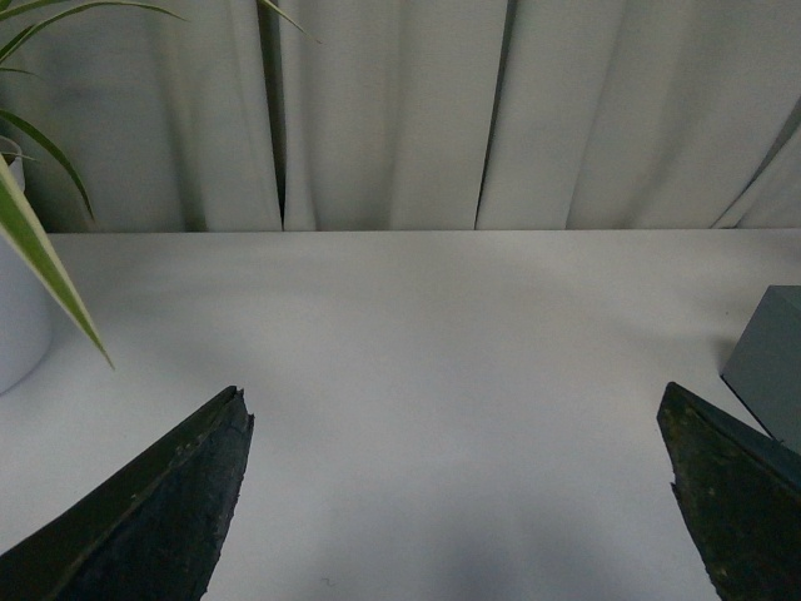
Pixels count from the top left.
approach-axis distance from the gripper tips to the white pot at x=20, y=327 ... 20 cm
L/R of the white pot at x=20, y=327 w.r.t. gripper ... left
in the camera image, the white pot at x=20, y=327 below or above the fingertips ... above
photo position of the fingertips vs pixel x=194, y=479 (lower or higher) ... higher
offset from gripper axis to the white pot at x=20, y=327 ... 26 cm to the left, 11 cm down
